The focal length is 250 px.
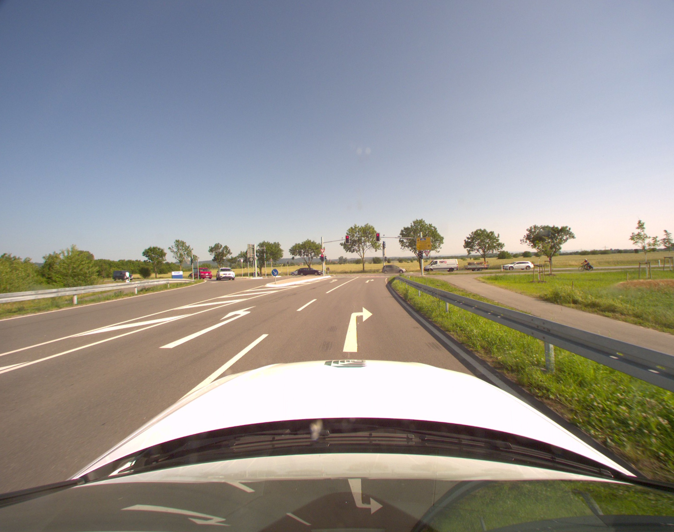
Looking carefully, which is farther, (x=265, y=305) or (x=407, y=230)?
(x=407, y=230)

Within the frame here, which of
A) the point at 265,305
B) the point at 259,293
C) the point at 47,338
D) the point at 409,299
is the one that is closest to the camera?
the point at 47,338

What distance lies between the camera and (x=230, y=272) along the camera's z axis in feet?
106

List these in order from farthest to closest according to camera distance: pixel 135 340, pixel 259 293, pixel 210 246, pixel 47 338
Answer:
pixel 210 246
pixel 259 293
pixel 47 338
pixel 135 340

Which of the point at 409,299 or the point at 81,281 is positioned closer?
the point at 409,299

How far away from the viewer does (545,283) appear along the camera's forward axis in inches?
902

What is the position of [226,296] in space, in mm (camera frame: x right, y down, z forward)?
(-6284, 1689, 13727)

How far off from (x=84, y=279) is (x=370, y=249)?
49.5 meters

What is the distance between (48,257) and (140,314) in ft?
126

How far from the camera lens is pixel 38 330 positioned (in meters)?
6.31

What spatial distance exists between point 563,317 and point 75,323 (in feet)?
62.1

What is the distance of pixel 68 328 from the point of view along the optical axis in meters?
6.53

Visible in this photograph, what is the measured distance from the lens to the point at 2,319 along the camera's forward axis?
800 centimetres

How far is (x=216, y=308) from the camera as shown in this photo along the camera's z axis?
920cm

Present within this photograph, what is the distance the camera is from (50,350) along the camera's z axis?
4754 mm

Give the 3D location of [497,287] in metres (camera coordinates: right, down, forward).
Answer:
(13.54, 1.95, 21.92)

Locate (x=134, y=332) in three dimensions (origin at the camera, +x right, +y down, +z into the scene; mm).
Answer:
(-4936, 1591, 5994)

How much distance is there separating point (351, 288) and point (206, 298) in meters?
8.91

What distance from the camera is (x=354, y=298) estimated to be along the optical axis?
12.2 metres

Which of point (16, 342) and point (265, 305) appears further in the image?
point (265, 305)

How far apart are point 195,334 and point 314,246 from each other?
60.1 meters

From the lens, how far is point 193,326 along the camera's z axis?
21.4ft

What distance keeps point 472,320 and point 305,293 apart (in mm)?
9820
